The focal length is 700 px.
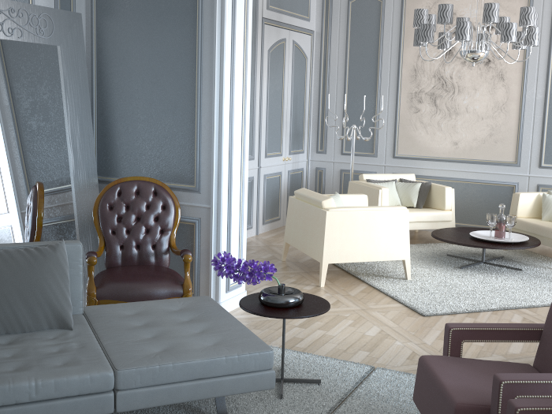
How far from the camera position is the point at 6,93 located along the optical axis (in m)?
3.79

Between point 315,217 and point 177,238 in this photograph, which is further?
point 315,217

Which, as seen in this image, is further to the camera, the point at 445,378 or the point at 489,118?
the point at 489,118

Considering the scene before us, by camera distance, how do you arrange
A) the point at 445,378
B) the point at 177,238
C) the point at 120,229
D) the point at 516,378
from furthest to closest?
the point at 177,238, the point at 120,229, the point at 445,378, the point at 516,378

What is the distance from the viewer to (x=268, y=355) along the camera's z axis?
8.64 ft

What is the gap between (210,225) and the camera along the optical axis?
13.8 feet

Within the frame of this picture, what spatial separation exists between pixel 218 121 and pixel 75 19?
3.60 feet

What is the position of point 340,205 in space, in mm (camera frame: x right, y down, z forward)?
(513, -13, 5566)

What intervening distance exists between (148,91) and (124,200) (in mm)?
702

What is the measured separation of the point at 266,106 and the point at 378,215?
2.15 meters

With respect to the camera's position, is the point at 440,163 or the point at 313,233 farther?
the point at 440,163

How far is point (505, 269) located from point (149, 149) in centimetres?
307

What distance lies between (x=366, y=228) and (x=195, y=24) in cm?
192

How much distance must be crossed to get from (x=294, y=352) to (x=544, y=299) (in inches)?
82.5

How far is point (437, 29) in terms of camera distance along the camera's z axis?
7.02m

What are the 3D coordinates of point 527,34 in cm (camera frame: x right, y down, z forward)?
(194, -133, 535)

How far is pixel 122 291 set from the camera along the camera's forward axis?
370cm

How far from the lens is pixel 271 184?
702cm

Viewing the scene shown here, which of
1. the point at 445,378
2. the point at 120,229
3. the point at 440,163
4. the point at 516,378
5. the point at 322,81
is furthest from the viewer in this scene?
the point at 322,81

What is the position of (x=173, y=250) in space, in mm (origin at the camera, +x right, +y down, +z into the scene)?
(-595, 253, 4090)

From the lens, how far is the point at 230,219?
13.9ft

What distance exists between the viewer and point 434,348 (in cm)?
379

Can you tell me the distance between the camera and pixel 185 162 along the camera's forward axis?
421cm
